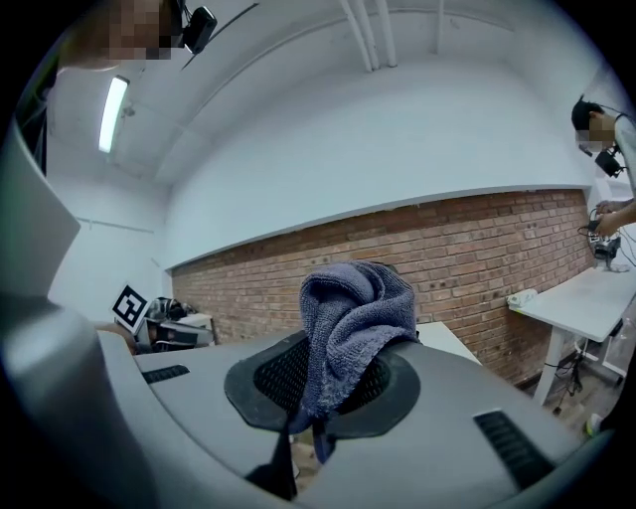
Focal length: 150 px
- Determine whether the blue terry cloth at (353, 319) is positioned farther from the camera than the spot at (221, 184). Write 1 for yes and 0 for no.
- 0
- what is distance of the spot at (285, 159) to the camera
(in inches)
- 39.2 in.
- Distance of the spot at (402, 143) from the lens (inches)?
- 27.3 in.
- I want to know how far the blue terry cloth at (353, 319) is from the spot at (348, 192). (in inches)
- 31.8 in.
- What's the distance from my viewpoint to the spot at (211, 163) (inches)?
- 59.2 in.
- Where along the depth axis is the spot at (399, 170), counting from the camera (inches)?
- 27.3 in.
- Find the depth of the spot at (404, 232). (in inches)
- 31.2 in.
